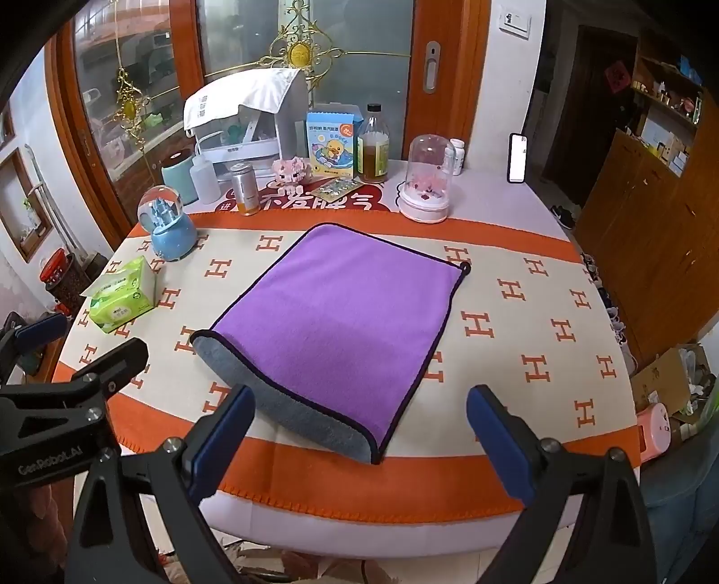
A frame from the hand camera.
Input: Hey, which is nearer the camera, the spot at (399, 416) or the spot at (462, 151)?
[A] the spot at (399, 416)
[B] the spot at (462, 151)
Output: A
Input: Estimate depth: the spot at (394, 483).
[A] 136 millimetres
[B] 264 millimetres
Output: B
Input: What's the camera's distance to the spot at (203, 331)?
[A] 624 millimetres
[B] 338 millimetres
Output: B
Input: The spot at (298, 485) or the spot at (128, 372): which one is farther away from the camera?
[A] the spot at (298, 485)
[B] the spot at (128, 372)
Output: A
Input: Distance of the spot at (452, 255) from the lens?
[A] 969 millimetres
[B] 1952 millimetres
[C] 481 millimetres
[D] 239 millimetres
Output: C
Input: Between the spot at (128, 372) and the spot at (203, 331), how far is it?
[A] 508 millimetres
[B] 67 millimetres
[C] 259 millimetres
[D] 132 millimetres
Output: C
